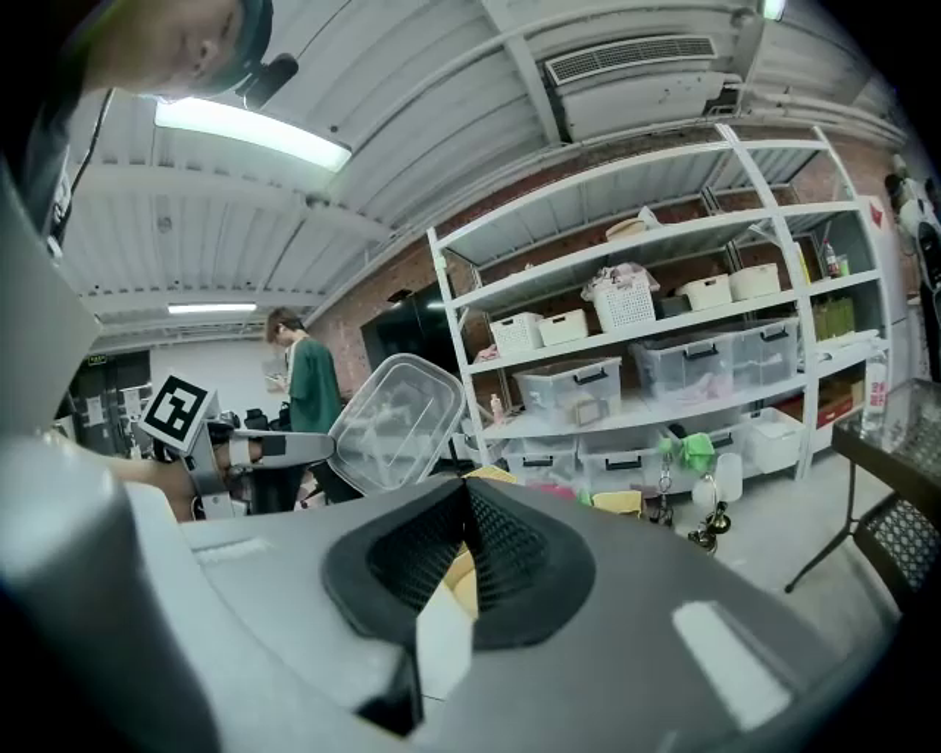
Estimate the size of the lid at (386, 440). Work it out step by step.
Actual size ≈ 17.7 cm
Edges: (355, 488), (436, 367)
Apparent size = √((436 - 355)² + (488 - 367)²) = 146 px
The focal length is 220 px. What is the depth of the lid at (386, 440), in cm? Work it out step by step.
Distance = focal length × actual size / apparent size = 220 × 17.7 / 146 = 26.7 cm
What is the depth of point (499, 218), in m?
1.106
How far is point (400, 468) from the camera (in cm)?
24.6
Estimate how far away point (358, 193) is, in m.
1.610
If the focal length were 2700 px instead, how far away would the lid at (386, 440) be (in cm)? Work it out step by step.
Distance = focal length × actual size / apparent size = 2700 × 17.7 / 146 = 327.3 cm
